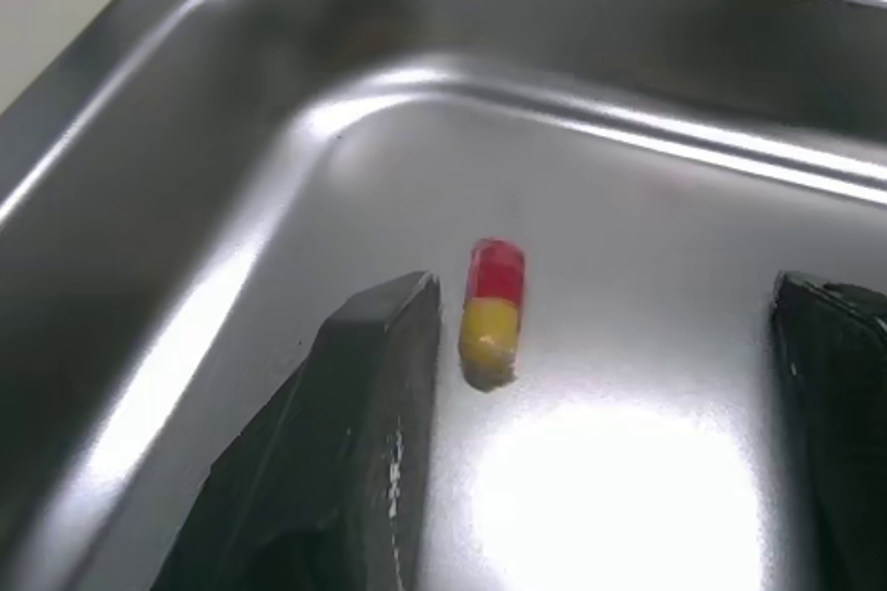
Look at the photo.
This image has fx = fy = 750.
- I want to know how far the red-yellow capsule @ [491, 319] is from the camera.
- 9.8 centimetres or so.
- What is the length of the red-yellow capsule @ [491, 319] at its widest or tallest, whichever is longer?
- I'd say 2.1 centimetres.
